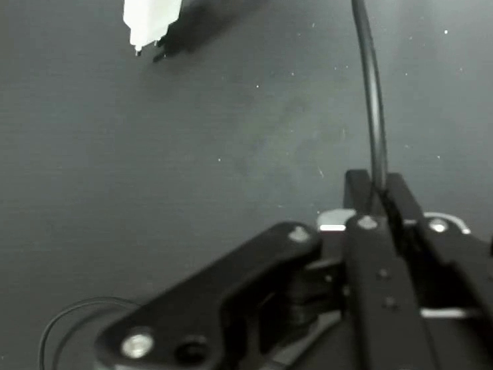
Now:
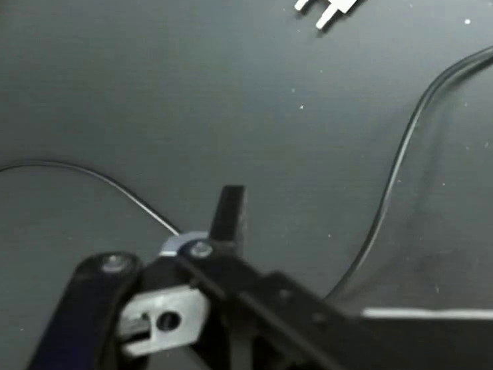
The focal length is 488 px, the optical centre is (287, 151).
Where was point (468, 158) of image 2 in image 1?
[304, 47]
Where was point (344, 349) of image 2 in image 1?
on the gripper
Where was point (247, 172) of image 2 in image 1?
[139, 133]
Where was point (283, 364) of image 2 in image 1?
on the gripper
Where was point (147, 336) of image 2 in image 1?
on the gripper
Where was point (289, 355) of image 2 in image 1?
on the gripper
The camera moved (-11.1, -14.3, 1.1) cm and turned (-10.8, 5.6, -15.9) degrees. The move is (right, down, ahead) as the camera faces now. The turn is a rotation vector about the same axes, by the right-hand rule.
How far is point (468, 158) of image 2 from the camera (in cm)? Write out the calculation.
Match in image 1: (304, 47)
Lens distortion: small
Corrected for the turn = (304, 47) rotated by (10.8, -5.6, 15.9) degrees = (299, -50)
Shift in y = -50 − 158 = -208 px
Pixels from centre = -50 − 151 = -201 px
Depth = (focal length × move down − pixels from centre × move ahead) ÷ shift = (488 × (-14.3) − (-201) × 1.1) ÷ (-208) = (-6978.4 − (-221.1)) ÷ (-208) = -6757.3 ÷ (-208) = 32.5 cm
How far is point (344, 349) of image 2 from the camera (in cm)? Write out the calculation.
Match in image 1: it moves with the camera, so can't triangulate
Depth ≈ 7.6 cm
